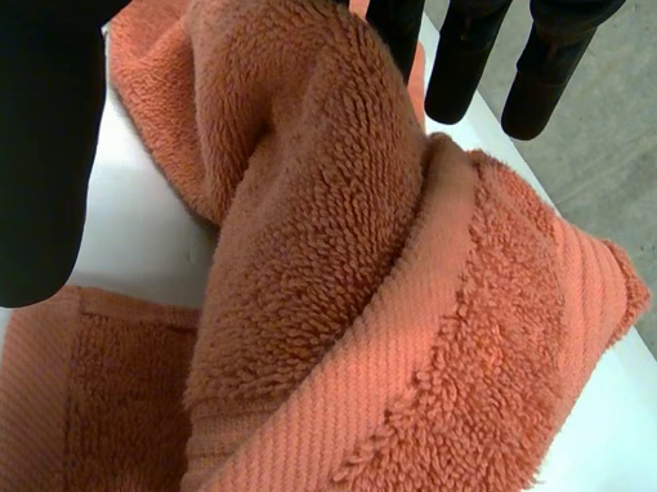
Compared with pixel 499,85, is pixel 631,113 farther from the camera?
no
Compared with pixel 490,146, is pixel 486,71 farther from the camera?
yes
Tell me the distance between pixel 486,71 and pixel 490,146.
~22.9 centimetres
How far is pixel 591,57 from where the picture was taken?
~69.8 centimetres
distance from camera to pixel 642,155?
~64.8 centimetres
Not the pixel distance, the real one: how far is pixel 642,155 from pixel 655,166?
~2.1 centimetres
